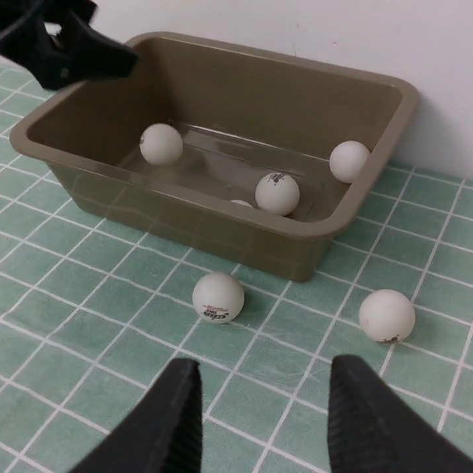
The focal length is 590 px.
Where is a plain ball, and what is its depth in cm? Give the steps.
Pixel: (386, 311)
Opposite edges: (359, 316), (415, 316)
Size in the image = 415 - 359 = 56 px
Actual size ≈ 4.0 cm
Distance = focal length × actual size / size in the image = 590 × 4.0 / 56 = 42.1 cm
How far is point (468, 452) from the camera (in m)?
0.390
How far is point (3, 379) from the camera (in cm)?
44.1
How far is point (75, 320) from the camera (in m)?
0.478
